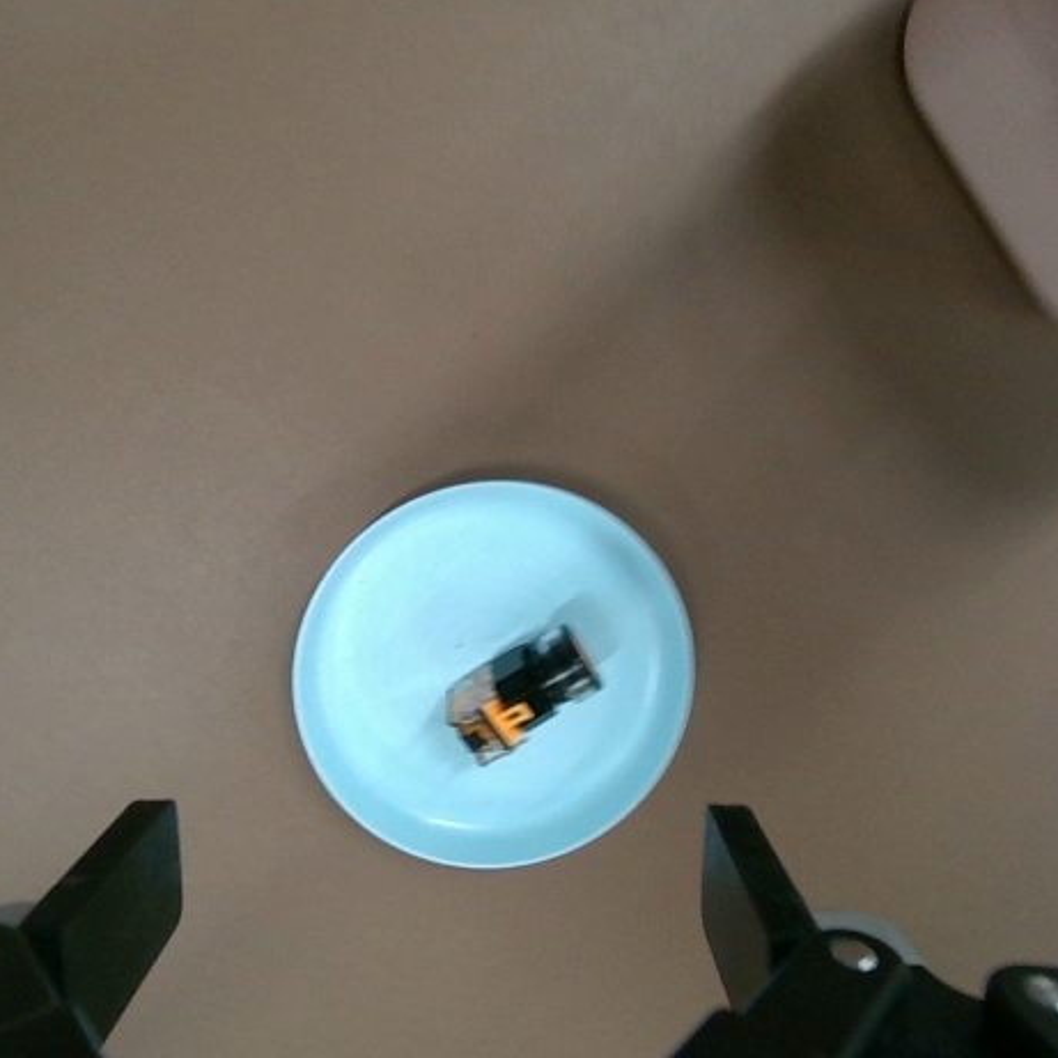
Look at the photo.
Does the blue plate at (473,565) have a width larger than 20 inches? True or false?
false

